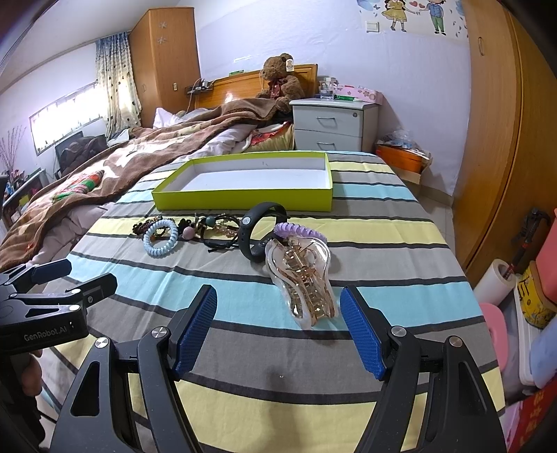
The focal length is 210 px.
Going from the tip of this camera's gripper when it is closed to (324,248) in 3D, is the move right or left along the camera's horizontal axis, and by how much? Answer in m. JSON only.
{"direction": "right", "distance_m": 0.035}

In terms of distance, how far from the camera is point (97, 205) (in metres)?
0.492

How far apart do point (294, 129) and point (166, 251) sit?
1.067 m

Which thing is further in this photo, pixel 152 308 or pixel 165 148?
pixel 165 148

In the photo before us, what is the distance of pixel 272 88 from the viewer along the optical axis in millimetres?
1148

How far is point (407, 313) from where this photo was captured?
0.149 metres

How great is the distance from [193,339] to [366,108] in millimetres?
1151

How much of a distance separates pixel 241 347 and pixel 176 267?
4.66 inches

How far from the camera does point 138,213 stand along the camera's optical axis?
1.049 feet

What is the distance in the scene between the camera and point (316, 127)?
1.006 m

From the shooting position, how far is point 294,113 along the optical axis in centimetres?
102.1

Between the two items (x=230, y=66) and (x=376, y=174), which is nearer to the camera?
(x=376, y=174)

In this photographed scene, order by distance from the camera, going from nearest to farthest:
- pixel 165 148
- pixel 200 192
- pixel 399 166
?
pixel 200 192, pixel 165 148, pixel 399 166

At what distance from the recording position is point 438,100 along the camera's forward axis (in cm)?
83.0

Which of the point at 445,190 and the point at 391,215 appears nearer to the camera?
the point at 391,215

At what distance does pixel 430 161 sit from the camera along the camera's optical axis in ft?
3.057

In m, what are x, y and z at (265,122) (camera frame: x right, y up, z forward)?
(-0.065, 0.630, 1.092)

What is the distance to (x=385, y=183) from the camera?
32.7 centimetres

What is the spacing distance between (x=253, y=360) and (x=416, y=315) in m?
0.139

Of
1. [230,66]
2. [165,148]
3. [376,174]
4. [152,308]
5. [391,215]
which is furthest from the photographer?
[230,66]

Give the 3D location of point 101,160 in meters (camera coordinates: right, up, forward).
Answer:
(-1.502, 0.631, 1.297)

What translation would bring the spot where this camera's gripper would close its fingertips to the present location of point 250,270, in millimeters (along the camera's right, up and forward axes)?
(-27, 1, 77)

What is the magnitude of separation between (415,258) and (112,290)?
0.292 m

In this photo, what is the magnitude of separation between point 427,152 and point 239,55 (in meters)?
1.766

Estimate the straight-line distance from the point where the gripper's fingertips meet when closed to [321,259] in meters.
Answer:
0.046

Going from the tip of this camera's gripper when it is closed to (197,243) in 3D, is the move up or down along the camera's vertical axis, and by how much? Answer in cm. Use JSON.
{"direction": "up", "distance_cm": 2.6}

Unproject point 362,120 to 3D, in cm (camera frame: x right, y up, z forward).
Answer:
(41.1, 54.4, 86.5)
